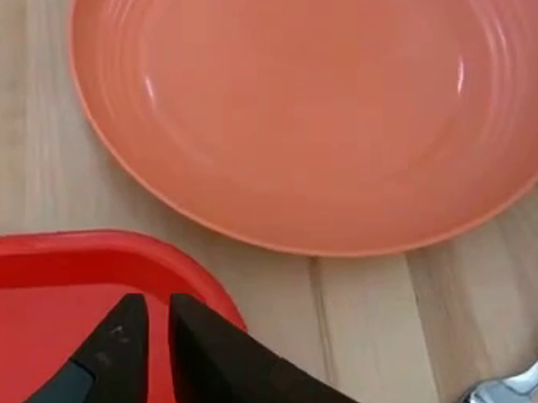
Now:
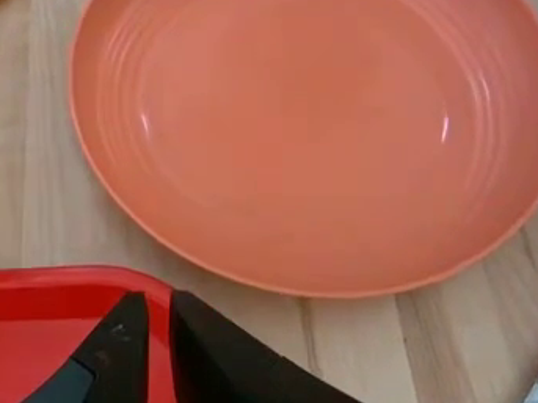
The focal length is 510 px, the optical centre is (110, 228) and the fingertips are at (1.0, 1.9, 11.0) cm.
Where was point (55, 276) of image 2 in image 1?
[59, 242]
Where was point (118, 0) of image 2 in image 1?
out of view
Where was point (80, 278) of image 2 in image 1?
[85, 243]
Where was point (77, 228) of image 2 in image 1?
[81, 192]
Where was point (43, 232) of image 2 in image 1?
[46, 197]
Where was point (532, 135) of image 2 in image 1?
out of view
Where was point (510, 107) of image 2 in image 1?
[528, 53]
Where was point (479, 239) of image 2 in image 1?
[493, 194]
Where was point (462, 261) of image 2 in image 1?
[476, 217]
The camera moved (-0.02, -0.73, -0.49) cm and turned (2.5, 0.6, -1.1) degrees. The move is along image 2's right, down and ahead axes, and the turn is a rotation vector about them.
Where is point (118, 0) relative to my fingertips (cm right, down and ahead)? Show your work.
Same point in image 1: out of view, so can't triangulate
Depth by eye ~ 29.9 cm
Right of the camera = (x - centre x) * depth / focal length = (118 - 110) * 29.9 / 510 = 0.5 cm
Down from the camera = (y - centre y) * depth / focal length = (0 - 228) * 29.9 / 510 = -13.4 cm
Offset = (right, down, depth) - fingertips = (0.5, -13.4, 29.9) - (1.0, 1.9, 11.0) = (-0.5, -15.3, 18.9) cm
If I closed now, would that point be between the fingertips? no
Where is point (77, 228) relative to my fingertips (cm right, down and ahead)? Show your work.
Same point in image 1: (81, 192)
Lens distortion: small
With the camera's turn undone = (81, 192) rotated by (-2.5, -0.6, 1.1) degrees = (76, 214)
Parallax in y = 214 - 228 = -14 px
Pixels from centre = 214 - 228 = -14 px
Depth = (focal length * move down - pixels from centre * move ahead) / parallax = (510 * (-0.73) - (-14) * (-0.49)) / (-14) = (-372.3 - 6.86) / (-14) = -379.16 / (-14) = 27.1 cm
Right of the camera = (x - centre x) * depth / focal length = (77 - 110) * 27.1 / 510 = -1.8 cm
Down from the camera = (y - centre y) * depth / focal length = (228 - 228) * 27.1 / 510 = 0.0 cm
Offset = (right, down, depth) - fingertips = (-1.8, 0.0, 27.1) - (1.0, 1.9, 11.0) = (-2.8, -1.9, 16.1) cm
If I closed now, would that point be between the fingertips? no
